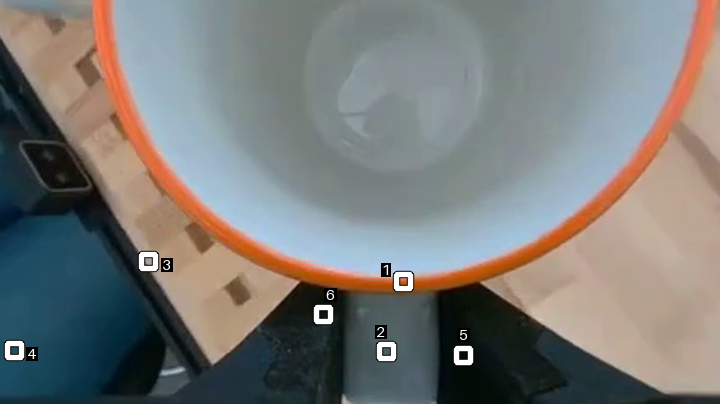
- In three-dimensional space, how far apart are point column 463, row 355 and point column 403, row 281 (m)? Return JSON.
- {"value_m": 0.018}
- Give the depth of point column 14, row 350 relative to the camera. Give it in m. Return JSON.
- {"value_m": 0.530}
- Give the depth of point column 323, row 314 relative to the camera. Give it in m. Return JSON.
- {"value_m": 0.079}
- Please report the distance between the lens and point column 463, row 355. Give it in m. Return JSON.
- {"value_m": 0.082}
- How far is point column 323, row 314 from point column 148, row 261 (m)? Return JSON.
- {"value_m": 0.347}
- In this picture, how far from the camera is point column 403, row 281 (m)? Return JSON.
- {"value_m": 0.073}
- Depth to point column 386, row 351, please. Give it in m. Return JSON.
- {"value_m": 0.091}
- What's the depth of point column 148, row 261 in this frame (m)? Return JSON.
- {"value_m": 0.393}
